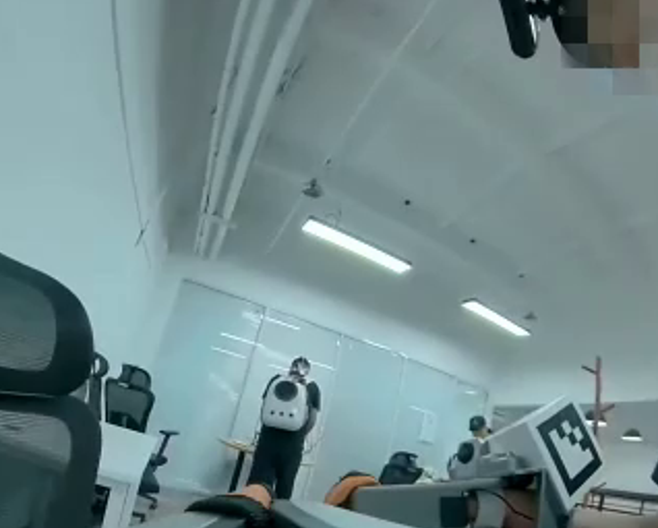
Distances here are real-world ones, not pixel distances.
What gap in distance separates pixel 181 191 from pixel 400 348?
11.755 feet

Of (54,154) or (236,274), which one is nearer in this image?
(54,154)

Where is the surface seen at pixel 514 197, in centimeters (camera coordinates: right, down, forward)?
(203.7, -80.0, 345.8)

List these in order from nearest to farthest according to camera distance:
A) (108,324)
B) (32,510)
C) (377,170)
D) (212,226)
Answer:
(32,510)
(108,324)
(212,226)
(377,170)

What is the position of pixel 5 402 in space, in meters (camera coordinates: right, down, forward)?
(-0.364, 0.133, 0.212)

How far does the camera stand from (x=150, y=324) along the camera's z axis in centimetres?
309.4

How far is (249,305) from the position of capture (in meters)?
3.74

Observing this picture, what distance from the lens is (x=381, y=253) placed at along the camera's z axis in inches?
133.70

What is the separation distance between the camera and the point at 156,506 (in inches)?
74.95

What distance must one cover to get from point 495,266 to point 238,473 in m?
4.43

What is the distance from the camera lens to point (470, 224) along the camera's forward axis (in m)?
4.02

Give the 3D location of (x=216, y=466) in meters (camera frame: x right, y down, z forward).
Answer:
(-1.209, 2.227, 2.808)

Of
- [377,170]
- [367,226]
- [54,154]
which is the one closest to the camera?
[54,154]

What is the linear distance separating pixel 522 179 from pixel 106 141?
141.22 inches

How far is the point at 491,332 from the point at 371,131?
4.27 meters

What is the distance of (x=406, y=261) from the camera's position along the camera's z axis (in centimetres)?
347.5

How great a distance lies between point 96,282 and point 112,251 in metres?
0.24

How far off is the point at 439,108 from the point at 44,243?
10.057 ft

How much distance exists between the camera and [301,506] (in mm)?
83

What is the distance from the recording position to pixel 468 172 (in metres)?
3.37

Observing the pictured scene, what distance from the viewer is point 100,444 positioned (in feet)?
1.12

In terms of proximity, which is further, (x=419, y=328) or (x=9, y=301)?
(x=419, y=328)
